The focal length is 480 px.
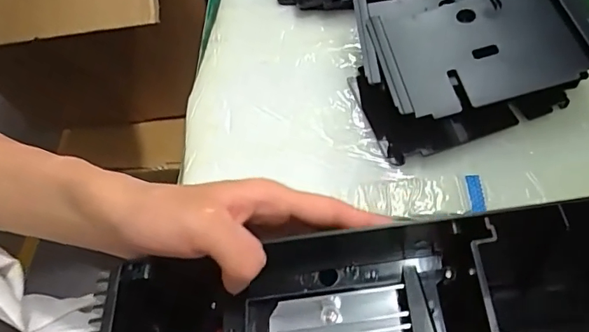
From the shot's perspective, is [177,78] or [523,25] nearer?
[523,25]

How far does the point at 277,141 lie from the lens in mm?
463

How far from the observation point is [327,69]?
0.50 metres

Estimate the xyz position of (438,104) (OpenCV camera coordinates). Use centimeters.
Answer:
(12.4, -5.3, 39.3)

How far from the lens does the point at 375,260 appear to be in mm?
271

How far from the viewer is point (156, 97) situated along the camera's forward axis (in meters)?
0.90

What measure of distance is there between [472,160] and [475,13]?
0.472 feet

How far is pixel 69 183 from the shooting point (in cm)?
29.2

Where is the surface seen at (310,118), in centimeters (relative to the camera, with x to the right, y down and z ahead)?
(1.7, -4.7, 46.9)

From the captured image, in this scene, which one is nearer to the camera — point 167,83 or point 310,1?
point 310,1

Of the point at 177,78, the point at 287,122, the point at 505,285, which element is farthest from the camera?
the point at 177,78

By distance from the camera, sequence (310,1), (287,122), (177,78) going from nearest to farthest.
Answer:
(287,122) < (310,1) < (177,78)

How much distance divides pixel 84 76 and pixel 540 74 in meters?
0.79

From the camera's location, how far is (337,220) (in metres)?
0.26

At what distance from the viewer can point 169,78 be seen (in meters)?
0.86

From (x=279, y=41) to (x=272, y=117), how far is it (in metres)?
0.10

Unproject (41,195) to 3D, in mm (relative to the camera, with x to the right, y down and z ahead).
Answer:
(-145, 17, 305)

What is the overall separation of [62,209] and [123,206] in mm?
53

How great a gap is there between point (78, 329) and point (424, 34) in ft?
1.30

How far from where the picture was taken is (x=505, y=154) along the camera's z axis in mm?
402

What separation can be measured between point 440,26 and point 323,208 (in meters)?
0.26

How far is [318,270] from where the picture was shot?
0.908 ft
